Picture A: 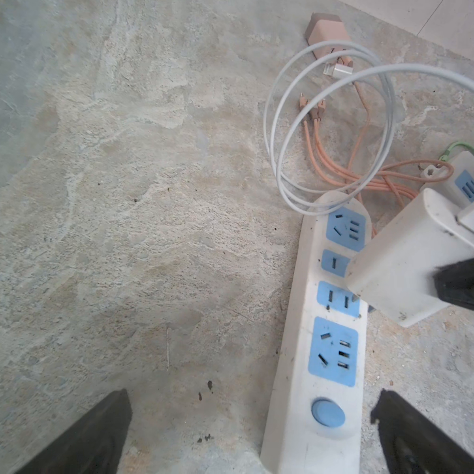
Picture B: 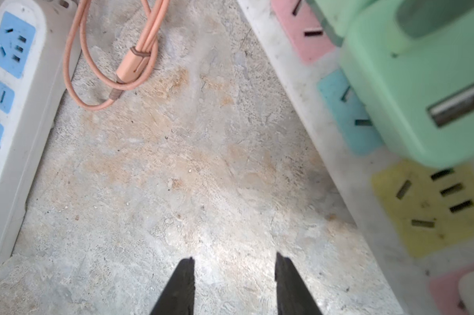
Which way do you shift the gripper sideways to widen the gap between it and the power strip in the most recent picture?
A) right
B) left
A
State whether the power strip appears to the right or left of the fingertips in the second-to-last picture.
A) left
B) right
B
